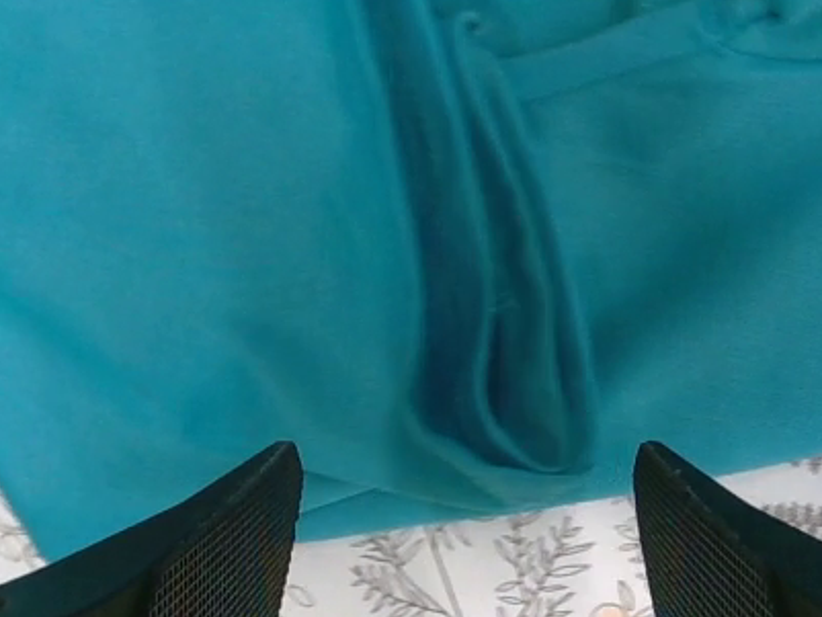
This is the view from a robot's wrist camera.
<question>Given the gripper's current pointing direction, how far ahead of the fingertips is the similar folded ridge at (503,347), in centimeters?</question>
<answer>about 3.5 cm</answer>
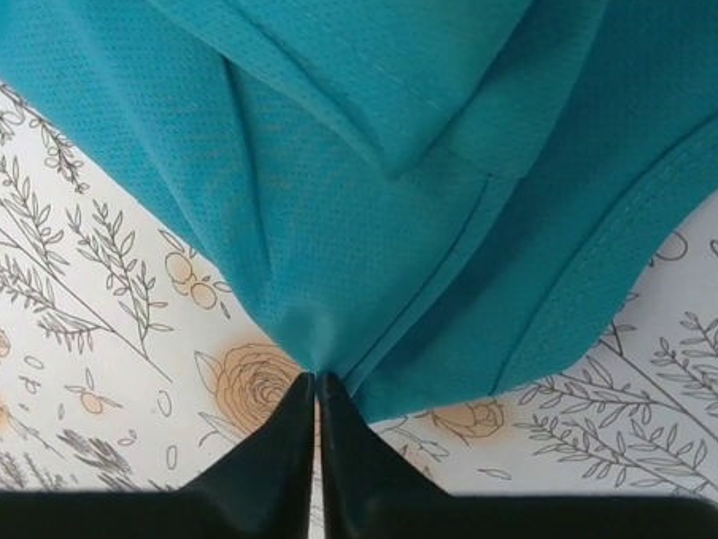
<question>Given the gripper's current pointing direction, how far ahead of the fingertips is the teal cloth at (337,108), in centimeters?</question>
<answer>about 2.0 cm</answer>
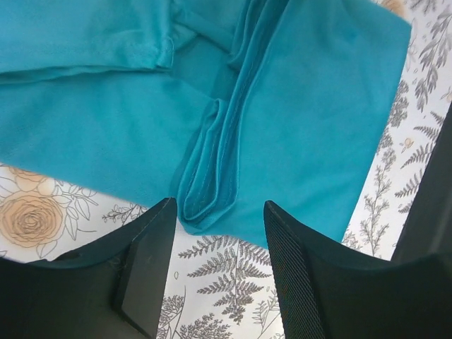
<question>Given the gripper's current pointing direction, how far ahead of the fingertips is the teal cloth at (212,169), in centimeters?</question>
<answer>about 5.4 cm</answer>
